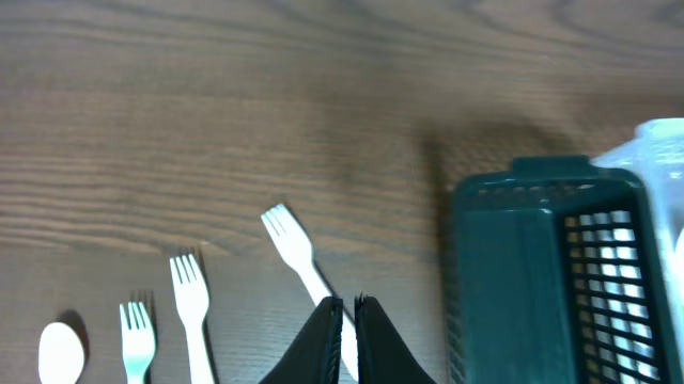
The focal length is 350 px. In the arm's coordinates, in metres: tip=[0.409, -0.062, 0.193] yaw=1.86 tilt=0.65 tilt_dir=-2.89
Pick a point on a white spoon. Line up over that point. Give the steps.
White spoon: at (60, 348)
Where the gripper would land: (336, 277)
Gap right in the picture ≈ -0.220 m
Gap up in the picture ≈ -0.059 m
Picture right, in the arm's axes = (cos(yaw), sin(yaw)) = (cos(1.86), sin(1.86)) = (-0.285, 0.958)
Picture up, in the arm's axes = (-sin(yaw), cos(yaw)) = (-0.958, -0.285)
Move = gap right × picture right + gap up × picture up = -0.220 × (-0.285, 0.958) + (-0.059) × (-0.958, -0.285) = (0.119, -0.194) m
New position = tip + move = (0.409, -0.062) + (0.119, -0.194) = (0.528, -0.256) m
Length of the move = √(0.119² + (-0.194)²) = 0.228 m
Lined up before moving (within 0.02 m)? 0.228 ≥ 0.02, so no
